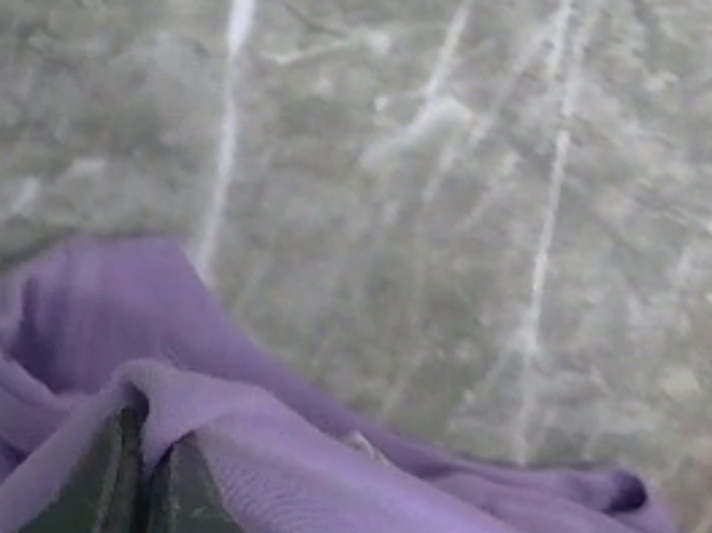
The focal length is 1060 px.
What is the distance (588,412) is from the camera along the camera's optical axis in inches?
13.25

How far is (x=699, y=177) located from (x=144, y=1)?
0.643 feet

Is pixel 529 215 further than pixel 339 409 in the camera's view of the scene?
Yes

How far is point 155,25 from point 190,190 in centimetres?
3.7

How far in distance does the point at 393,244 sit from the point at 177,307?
6.6cm

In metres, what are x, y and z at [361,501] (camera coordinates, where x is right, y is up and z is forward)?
(0.001, -0.037, 0.165)

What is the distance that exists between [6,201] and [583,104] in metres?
0.167

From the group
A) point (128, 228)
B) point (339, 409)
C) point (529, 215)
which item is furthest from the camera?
point (529, 215)

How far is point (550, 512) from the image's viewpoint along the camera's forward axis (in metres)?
0.320

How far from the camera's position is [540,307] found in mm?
313

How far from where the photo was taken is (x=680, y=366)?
14.14 inches

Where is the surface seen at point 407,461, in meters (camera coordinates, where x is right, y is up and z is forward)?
(0.013, -0.053, 0.289)

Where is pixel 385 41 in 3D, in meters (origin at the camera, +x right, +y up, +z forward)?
(0.006, 0.054, 0.260)

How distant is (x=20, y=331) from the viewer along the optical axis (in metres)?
0.211

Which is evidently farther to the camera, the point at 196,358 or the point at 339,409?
the point at 339,409

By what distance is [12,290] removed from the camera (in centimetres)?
20.8

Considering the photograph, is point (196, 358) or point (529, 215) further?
point (529, 215)

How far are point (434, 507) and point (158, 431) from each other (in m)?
0.060

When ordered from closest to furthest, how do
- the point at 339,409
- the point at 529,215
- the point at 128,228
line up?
the point at 128,228
the point at 339,409
the point at 529,215

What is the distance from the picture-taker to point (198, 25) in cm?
22.8

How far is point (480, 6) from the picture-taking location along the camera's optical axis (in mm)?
276

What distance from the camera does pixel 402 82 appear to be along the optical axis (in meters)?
0.266

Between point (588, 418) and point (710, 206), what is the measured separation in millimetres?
77
